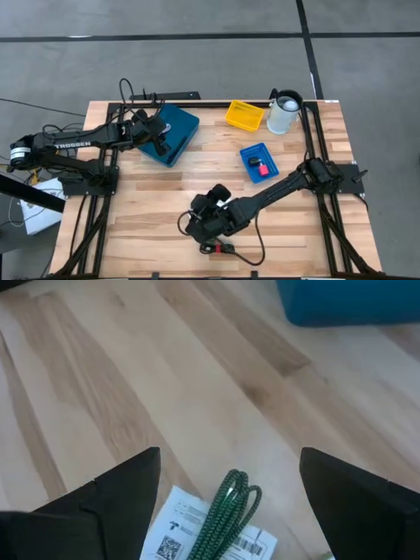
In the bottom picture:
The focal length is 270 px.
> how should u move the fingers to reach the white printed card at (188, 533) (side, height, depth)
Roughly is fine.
Left by 22 mm, down by 93 mm and forward by 53 mm
